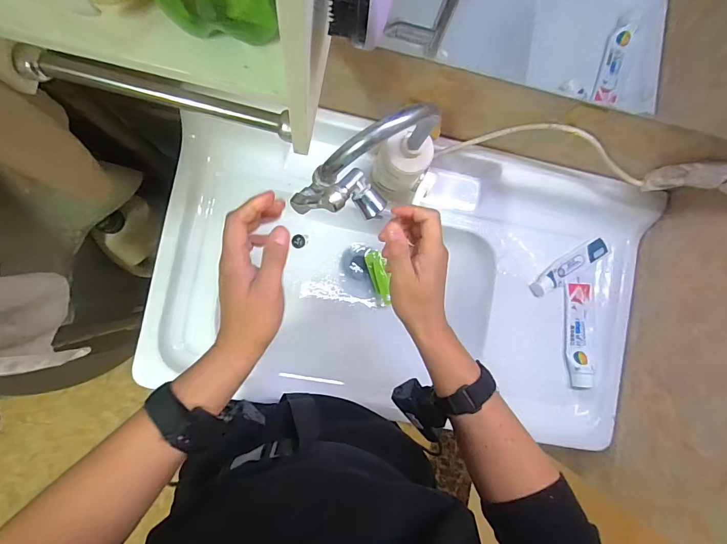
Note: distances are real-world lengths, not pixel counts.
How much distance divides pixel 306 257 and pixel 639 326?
612 millimetres

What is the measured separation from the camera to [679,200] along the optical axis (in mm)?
648

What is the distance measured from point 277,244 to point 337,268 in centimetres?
45.5

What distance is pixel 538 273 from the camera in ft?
2.320

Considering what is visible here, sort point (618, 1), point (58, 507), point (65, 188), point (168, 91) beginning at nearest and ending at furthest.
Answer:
1. point (58, 507)
2. point (168, 91)
3. point (65, 188)
4. point (618, 1)

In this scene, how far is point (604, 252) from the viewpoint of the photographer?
719mm

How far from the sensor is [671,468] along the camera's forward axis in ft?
1.892

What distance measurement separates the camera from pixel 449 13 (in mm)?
431

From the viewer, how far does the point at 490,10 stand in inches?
28.68

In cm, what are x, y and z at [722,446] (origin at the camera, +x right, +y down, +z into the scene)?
(47.6, 23.1, 51.4)

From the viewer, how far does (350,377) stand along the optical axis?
79.7cm

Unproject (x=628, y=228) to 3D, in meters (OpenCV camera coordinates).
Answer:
(0.481, -0.078, 0.703)

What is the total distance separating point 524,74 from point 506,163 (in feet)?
0.726

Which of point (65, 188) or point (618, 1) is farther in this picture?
point (618, 1)

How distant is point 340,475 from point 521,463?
174 millimetres

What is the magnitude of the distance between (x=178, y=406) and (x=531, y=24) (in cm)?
84.3

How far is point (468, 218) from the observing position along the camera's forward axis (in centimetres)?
70.5

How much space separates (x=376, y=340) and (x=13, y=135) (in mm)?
634

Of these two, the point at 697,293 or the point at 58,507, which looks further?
the point at 697,293

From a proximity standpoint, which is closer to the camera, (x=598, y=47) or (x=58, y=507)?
(x=58, y=507)

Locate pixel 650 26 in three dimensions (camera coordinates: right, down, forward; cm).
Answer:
(52.8, -45.2, 71.2)

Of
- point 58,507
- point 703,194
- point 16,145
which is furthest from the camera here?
point 703,194

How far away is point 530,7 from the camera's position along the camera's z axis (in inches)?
28.32
